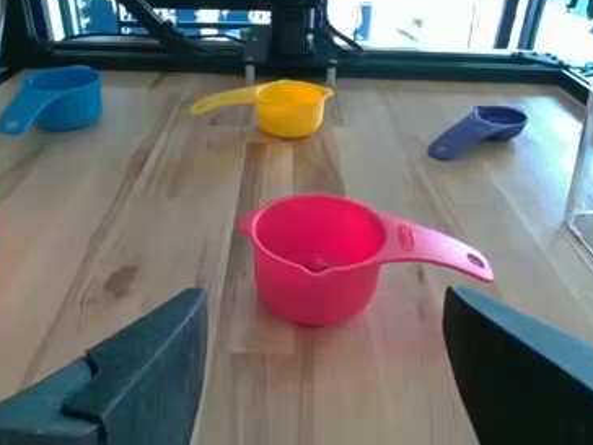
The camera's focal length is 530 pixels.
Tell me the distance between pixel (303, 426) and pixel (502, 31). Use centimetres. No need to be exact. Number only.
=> 314
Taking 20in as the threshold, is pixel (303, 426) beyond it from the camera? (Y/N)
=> N.
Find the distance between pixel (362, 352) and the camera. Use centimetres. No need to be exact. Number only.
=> 29
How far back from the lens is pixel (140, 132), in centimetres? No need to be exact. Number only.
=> 53
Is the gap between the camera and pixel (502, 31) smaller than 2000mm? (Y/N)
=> N.
